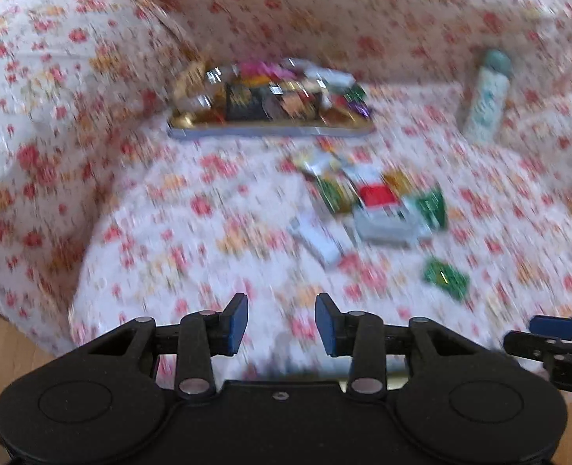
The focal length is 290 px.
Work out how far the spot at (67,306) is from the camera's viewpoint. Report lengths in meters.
0.272 meters
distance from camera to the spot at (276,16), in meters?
0.388 meters
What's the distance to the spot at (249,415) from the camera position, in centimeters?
5.2 centimeters
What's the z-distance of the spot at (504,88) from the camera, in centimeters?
37.6 centimeters
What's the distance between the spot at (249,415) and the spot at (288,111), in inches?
15.1 inches
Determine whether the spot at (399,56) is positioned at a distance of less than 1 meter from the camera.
yes
